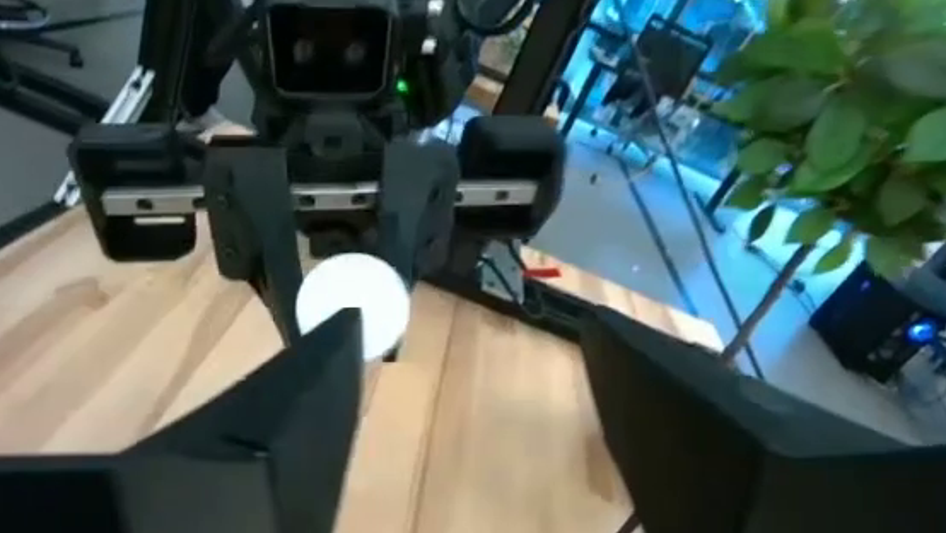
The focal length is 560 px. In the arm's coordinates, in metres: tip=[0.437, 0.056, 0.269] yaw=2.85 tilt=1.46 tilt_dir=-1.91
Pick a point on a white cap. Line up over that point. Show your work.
White cap: pixel (352, 281)
Going straight down, the gripper lands: below the image
Gap right in the image ≈ -0.027 m
Gap up in the image ≈ 0.025 m
Image right, in the arm's axes = (cos(yaw), sin(yaw)) = (cos(2.85), sin(2.85)) = (-0.958, 0.287)
Image up, in the arm's axes = (-sin(yaw), cos(yaw)) = (-0.287, -0.958)
Move = gap right × image right + gap up × image up = -0.027 × (-0.958, 0.287) + 0.025 × (-0.287, -0.958) = (0.019, -0.032) m
Goal = tip + move = (0.437, 0.056) + (0.019, -0.032) = (0.456, 0.024) m
Length of the move = √(0.019² + (-0.032)²) = 0.037 m
Already lined up (within 0.02 m)? 0.037 ≥ 0.02, so no
